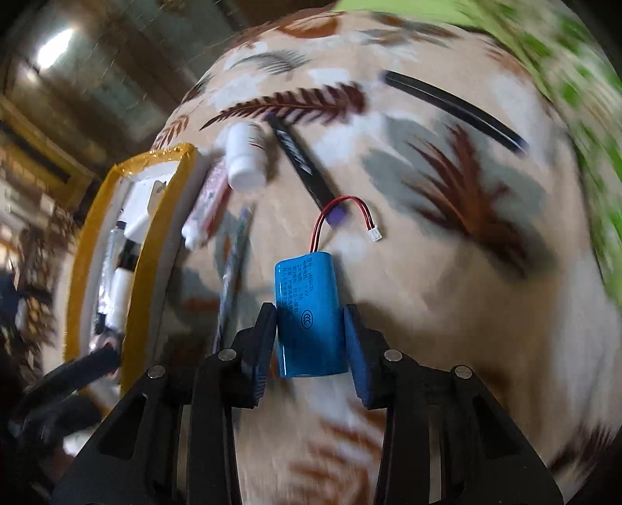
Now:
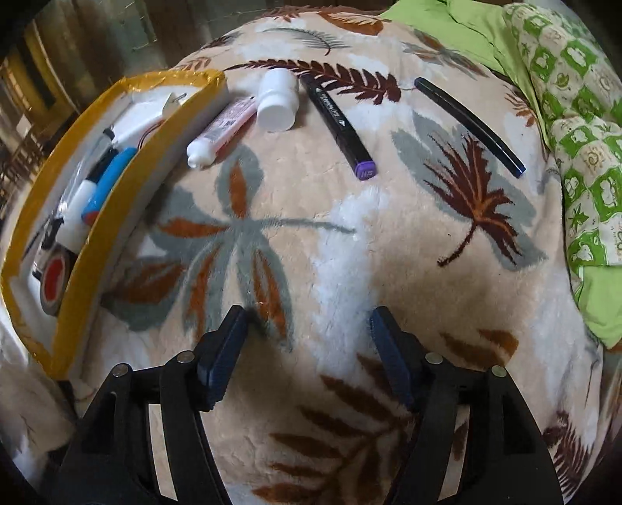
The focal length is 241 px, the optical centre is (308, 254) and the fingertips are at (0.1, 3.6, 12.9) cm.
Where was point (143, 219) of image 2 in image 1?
[167, 301]
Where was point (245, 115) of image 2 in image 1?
[222, 183]
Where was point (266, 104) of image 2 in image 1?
[233, 170]
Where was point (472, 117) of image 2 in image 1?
[452, 100]
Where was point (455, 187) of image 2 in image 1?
[442, 199]
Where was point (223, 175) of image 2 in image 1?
[218, 250]
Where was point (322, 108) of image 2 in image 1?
[287, 152]
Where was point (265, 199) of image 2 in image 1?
[255, 267]
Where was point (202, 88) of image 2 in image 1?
[177, 167]
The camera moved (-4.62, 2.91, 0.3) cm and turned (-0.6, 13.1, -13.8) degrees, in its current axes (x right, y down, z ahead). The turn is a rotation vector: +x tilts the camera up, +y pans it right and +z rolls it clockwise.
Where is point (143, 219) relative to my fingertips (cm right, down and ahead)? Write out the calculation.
In image 1: (167, 301)
Lens distortion: large, but it mostly cancels out here
With the camera's turn undone = (167, 301) rotated by (0.6, -13.1, 13.8) degrees = (72, 258)
Shift in x = 72 - 143 = -71 px
Pixels from centre = 72 - 308 = -236 px
Depth = (focal length × move right - pixels from centre × move ahead) / shift = (241 × (-4.62) - (-236) × 0.3) / (-71) = (-1113.42 - (-70.8)) / (-71) = -1042.62 / (-71) = 14.7 cm
Right of the camera ≈ -12.4 cm
Down from the camera ≈ -2.5 cm
From the fingertips = (right, down, depth) - fingertips = (-12.4, -2.5, 14.7) - (0.1, 3.6, 12.9) = (-12.5, -6.1, 1.8) cm
Between the fingers? no
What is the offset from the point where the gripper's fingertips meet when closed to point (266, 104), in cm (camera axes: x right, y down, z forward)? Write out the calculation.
In image 1: (233, 170)
Lens distortion: large, but it mostly cancels out here
With the camera's turn undone = (233, 170) rotated by (0.6, -13.1, 13.8) degrees = (193, 135)
Shift in x = 193 - 266 = -73 px
Pixels from centre = 193 - 308 = -115 px
Depth = (focal length × move right - pixels from centre × move ahead) / shift = (241 × (-4.62) - (-115) × 0.3) / (-73) = (-1113.42 - (-34.5)) / (-73) = -1078.92 / (-73) = 14.8 cm
Right of the camera ≈ -3.1 cm
Down from the camera ≈ -10.9 cm
From the fingertips = (right, down, depth) - fingertips = (-3.1, -10.9, 14.8) - (0.1, 3.6, 12.9) = (-3.2, -14.5, 1.9) cm
Between the fingers? no
